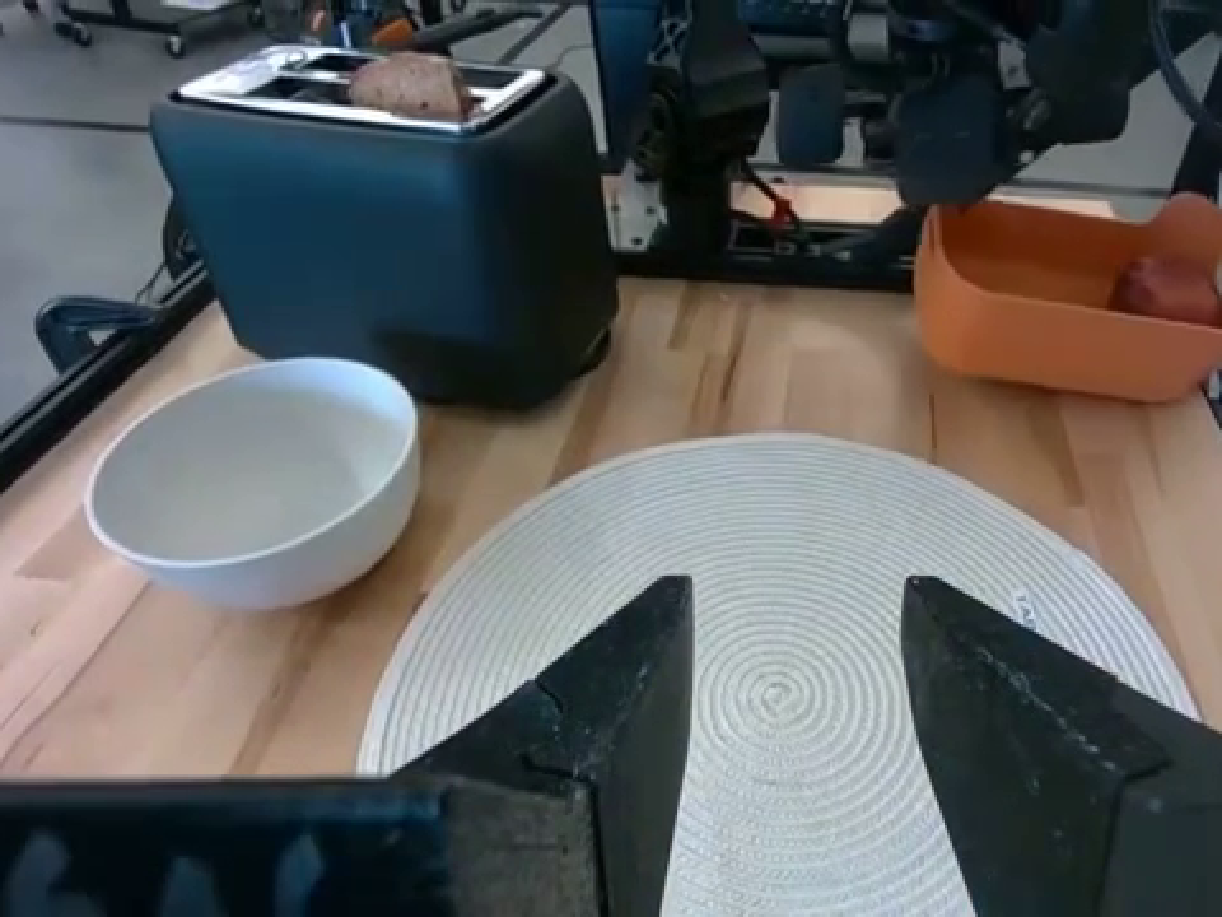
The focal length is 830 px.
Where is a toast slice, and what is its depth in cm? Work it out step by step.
Pixel: (406, 82)
Endpoints: (355, 72), (478, 96)
Apparent size = √((478 − 355)² + (96 − 72)²) = 125 px
Actual size ≈ 6.8 cm
Distance = focal length × actual size ÷ apparent size = 830 × 6.8 ÷ 125 = 45.2 cm
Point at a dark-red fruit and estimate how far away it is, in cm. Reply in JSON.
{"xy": [1169, 289], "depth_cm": 54.4}
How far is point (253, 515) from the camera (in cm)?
46.5
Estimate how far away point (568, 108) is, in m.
0.462
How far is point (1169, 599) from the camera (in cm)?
41.8
